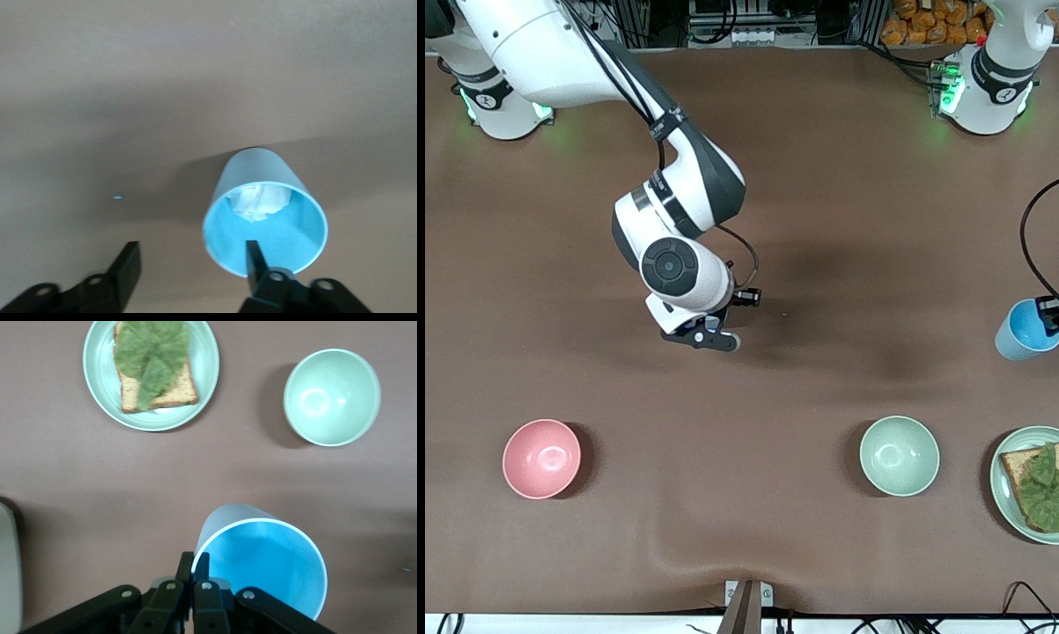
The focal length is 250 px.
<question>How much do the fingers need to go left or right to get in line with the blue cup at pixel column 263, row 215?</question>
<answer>Right by 5.7 cm.</answer>
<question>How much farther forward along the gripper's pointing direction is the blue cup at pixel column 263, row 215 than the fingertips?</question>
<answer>About 5.1 cm.</answer>
